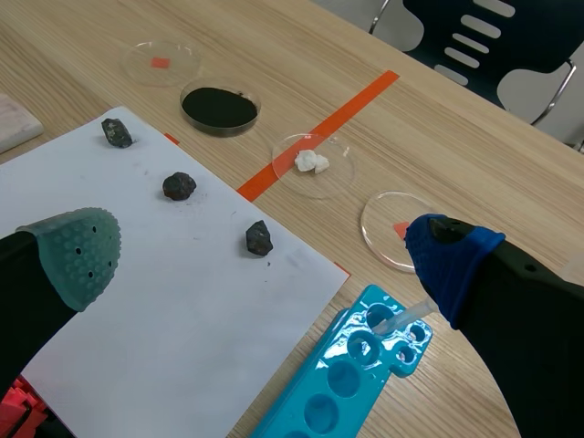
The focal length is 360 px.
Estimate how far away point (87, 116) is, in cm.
36.3
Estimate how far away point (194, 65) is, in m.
0.441
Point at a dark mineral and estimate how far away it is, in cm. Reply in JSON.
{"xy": [258, 242], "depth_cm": 30.2}
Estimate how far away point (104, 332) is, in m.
0.255
